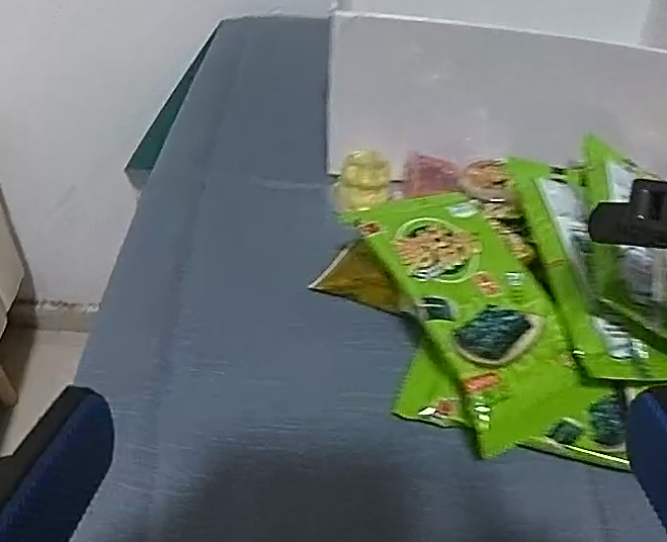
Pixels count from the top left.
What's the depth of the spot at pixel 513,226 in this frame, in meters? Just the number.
0.346

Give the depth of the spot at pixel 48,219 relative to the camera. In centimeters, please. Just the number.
89.2

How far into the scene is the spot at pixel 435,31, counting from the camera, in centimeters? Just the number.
34.0

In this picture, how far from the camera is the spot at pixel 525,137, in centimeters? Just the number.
38.6

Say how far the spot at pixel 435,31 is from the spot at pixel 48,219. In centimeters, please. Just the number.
74.9

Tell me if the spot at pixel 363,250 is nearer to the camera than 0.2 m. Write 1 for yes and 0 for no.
0

